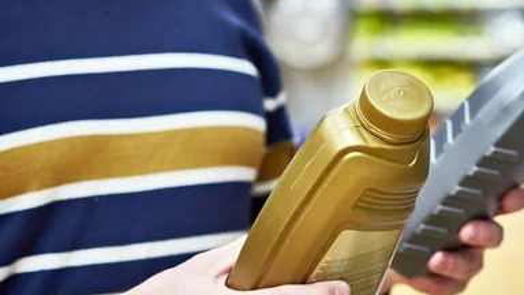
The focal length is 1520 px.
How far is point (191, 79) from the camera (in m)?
1.273
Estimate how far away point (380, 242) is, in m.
1.022
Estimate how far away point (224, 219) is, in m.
1.288
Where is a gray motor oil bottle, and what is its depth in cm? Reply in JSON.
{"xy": [506, 134], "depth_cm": 115.5}
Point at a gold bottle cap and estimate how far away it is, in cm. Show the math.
Location: (395, 105)
Edge pixels: (363, 88), (427, 123)
Span in the image = √((427 - 363)² + (123 - 88)²) = 73 px
True span ≈ 4.7 cm
Distance from the camera = focal length · true span / span in the image = 1520 · 4.7 / 73 = 97.9 cm
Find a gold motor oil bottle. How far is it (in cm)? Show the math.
Location: (344, 195)
Edge pixels: (273, 286), (423, 83)
Span in the image = √((423 - 273)² + (286 - 83)²) = 252 px
True span ≈ 16.4 cm
Distance from the camera = focal length · true span / span in the image = 1520 · 16.4 / 252 = 98.9 cm
